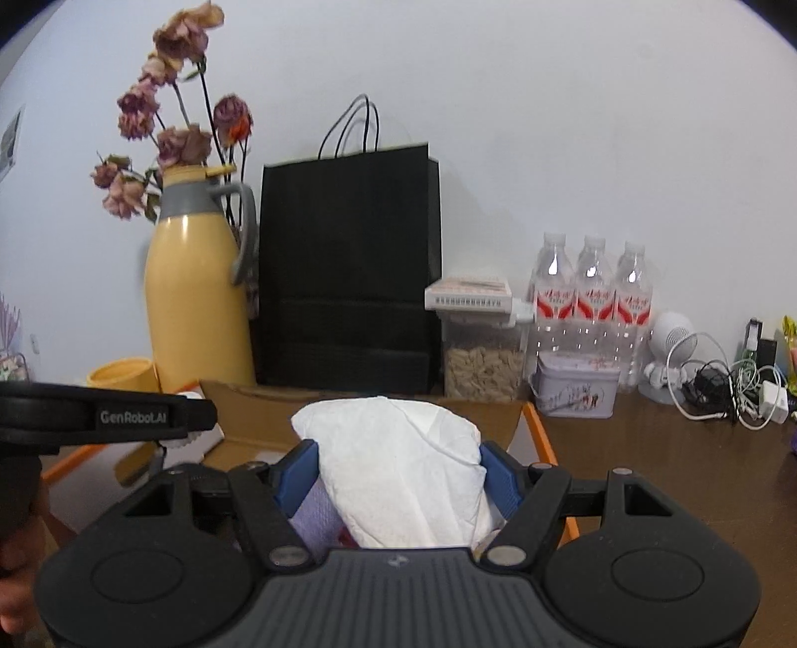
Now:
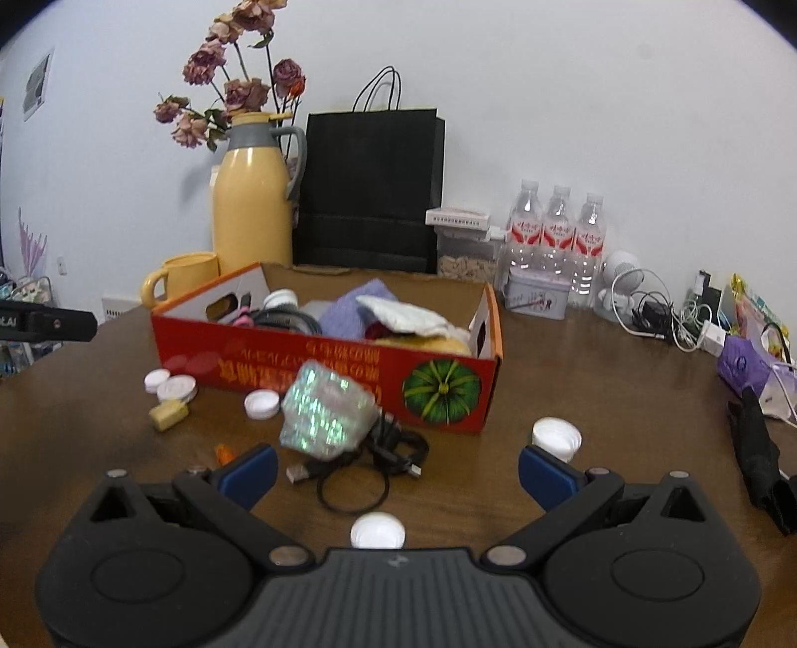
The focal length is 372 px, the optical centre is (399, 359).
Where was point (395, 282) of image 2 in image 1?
hidden
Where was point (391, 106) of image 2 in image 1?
[368, 147]
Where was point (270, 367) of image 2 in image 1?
hidden
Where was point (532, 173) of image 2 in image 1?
[553, 222]
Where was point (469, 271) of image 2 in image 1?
[488, 367]
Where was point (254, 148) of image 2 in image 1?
[190, 216]
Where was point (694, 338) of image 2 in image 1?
[755, 406]
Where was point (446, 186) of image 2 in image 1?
[445, 248]
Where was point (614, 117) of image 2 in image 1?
[645, 142]
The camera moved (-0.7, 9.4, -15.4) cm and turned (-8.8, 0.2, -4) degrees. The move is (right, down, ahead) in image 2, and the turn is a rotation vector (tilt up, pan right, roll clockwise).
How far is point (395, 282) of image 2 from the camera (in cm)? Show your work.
In image 1: hidden, so can't triangulate
Estimated depth ≈ 47.9 cm
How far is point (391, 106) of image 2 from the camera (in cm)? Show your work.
In image 1: (368, 147)
Lens distortion: too large to triangulate
Estimated depth ≈ 61.6 cm
